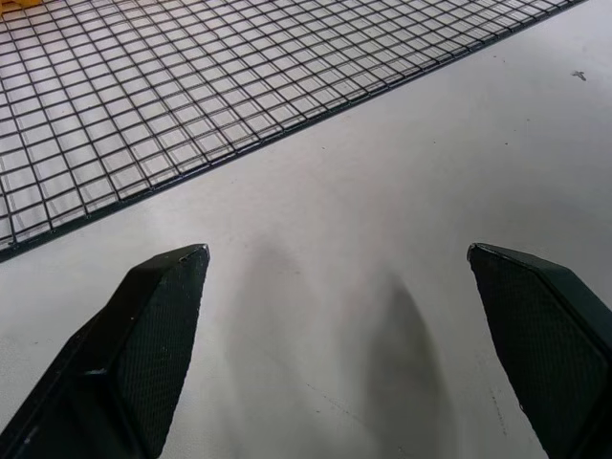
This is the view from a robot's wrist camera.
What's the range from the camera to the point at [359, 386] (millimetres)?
106 mm
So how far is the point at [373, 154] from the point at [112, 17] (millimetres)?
182 mm
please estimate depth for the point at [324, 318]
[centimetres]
11.8 cm
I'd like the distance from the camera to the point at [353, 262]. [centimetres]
13.0 cm
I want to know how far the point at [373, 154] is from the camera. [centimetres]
16.0 cm
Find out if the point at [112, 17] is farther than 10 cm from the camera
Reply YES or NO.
YES
